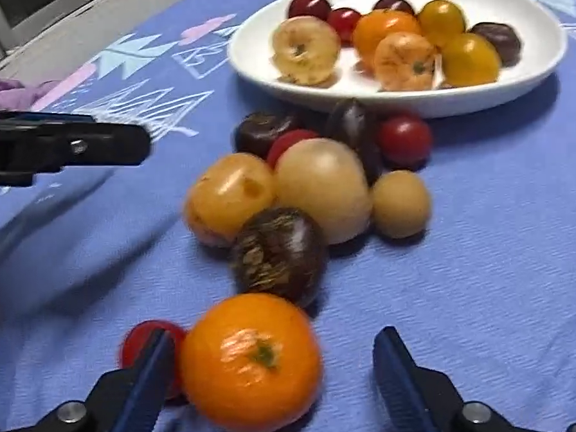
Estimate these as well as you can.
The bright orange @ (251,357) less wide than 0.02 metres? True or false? False
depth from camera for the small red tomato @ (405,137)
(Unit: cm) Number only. 18.1
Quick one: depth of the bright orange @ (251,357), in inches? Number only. 4.2
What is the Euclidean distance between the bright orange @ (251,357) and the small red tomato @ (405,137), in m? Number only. 0.131
